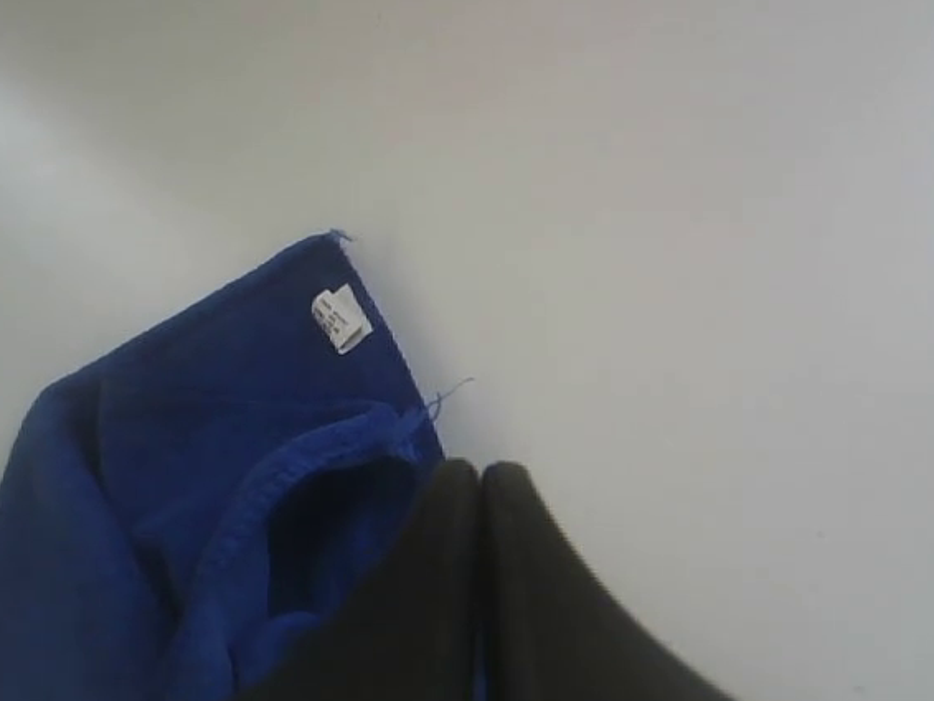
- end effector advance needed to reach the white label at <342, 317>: 21.2 centimetres
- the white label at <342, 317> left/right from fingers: 5.2 centimetres left
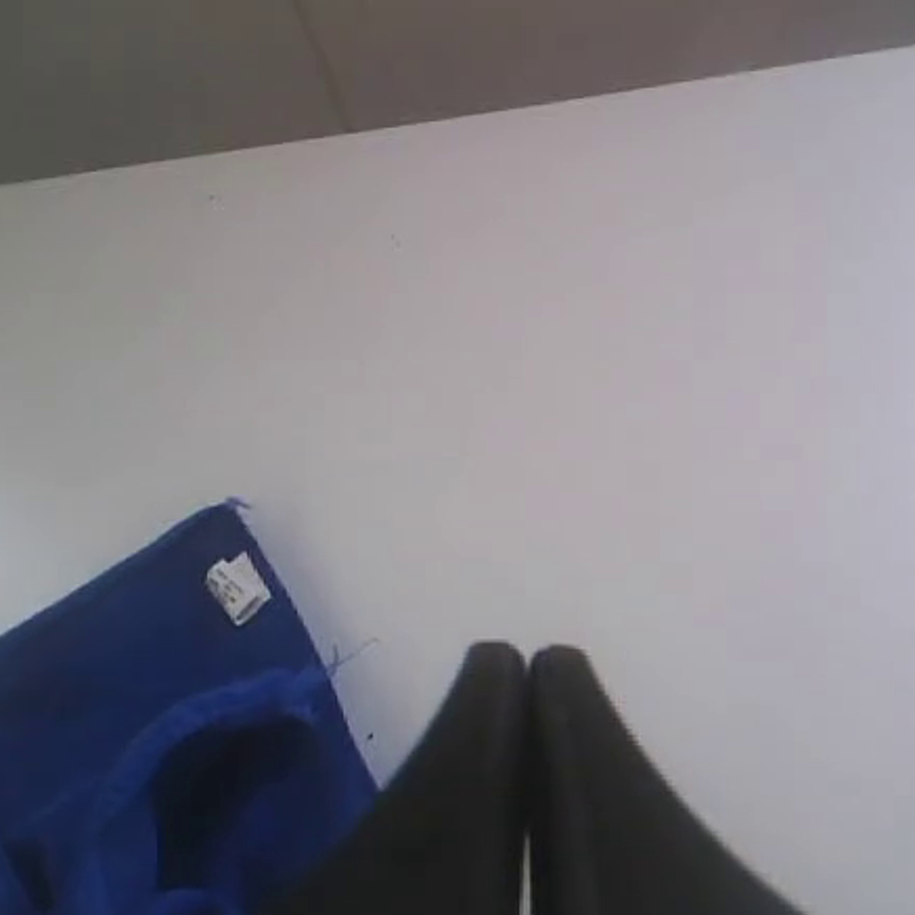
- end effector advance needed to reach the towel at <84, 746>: 22.9 centimetres
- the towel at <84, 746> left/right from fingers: 16.1 centimetres left
